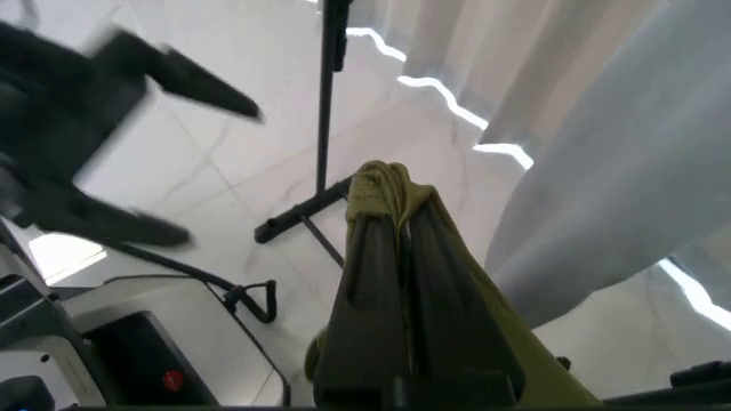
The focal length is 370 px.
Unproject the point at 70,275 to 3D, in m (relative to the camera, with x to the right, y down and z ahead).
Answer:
(-0.679, 0.160, 0.849)

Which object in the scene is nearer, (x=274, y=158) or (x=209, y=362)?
(x=209, y=362)

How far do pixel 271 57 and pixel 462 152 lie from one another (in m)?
0.80

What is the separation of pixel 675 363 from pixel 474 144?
83.1cm

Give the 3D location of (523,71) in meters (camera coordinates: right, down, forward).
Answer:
(0.473, -0.399, 1.086)

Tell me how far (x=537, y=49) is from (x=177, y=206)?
1085 millimetres

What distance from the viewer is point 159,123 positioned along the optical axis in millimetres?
1149

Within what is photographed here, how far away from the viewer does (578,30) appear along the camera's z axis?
0.96m

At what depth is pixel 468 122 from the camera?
1350 millimetres

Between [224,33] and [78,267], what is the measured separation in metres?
1.03

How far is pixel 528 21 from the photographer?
1.05 metres

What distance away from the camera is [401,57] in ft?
4.88

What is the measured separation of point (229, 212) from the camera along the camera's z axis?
3.336 ft

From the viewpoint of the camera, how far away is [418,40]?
133.0cm

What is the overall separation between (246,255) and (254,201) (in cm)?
16.8

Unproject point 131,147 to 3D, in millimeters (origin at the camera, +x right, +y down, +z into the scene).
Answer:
(-679, -173, 1080)

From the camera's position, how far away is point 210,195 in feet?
3.40

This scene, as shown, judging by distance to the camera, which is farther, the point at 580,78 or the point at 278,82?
the point at 278,82

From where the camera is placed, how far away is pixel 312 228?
1.03 meters

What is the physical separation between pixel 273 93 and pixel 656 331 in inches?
54.04

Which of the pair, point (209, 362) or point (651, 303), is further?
point (651, 303)

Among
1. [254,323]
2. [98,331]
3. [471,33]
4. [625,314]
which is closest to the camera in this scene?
[98,331]

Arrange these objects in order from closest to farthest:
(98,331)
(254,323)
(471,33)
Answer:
1. (98,331)
2. (254,323)
3. (471,33)
